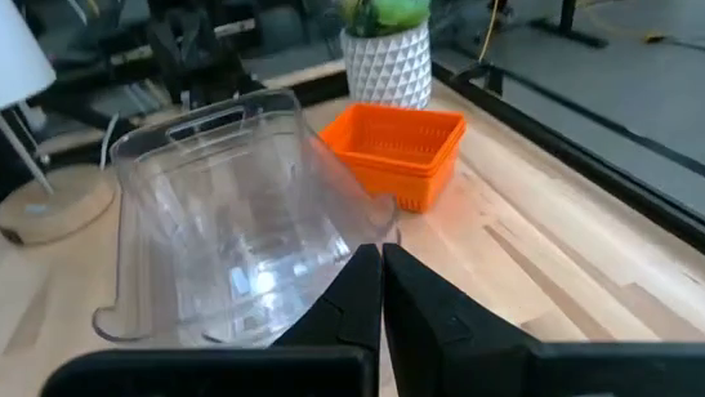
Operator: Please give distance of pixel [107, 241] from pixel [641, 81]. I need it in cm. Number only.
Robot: 312.4
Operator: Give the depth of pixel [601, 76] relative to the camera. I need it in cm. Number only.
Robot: 278.4
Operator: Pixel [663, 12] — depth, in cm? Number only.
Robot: 352.3
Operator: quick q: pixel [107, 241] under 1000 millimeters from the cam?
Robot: Yes
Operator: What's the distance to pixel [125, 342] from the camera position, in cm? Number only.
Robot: 37.5
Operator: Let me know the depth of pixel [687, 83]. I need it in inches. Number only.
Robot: 100.4
